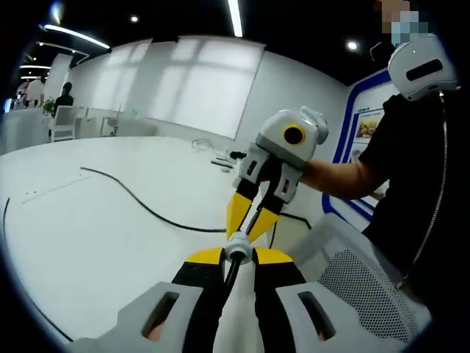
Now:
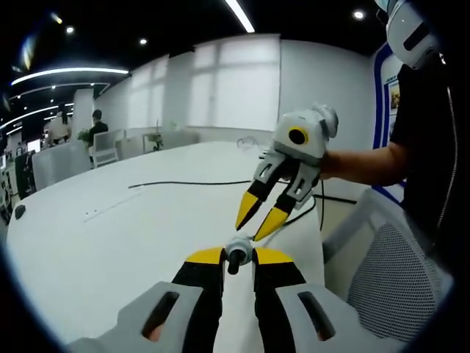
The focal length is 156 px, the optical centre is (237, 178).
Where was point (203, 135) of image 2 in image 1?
[161, 129]
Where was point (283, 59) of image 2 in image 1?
[260, 69]
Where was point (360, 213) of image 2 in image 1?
[314, 238]
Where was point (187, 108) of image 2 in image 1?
[152, 98]
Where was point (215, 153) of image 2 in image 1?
[168, 149]
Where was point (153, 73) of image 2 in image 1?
[131, 54]
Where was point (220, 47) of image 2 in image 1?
[203, 44]
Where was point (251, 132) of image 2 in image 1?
[209, 134]
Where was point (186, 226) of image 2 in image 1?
[120, 227]
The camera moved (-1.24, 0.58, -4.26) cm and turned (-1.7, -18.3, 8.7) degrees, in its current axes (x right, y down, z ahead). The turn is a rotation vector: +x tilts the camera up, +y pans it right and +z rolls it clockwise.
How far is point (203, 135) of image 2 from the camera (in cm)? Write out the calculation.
Match in image 1: (161, 129)
Lens distortion: too large to triangulate
Estimated depth: about 281.8 cm
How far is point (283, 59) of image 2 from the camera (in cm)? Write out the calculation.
Match in image 1: (260, 69)
Lens distortion: too large to triangulate
Estimated depth: about 190.1 cm
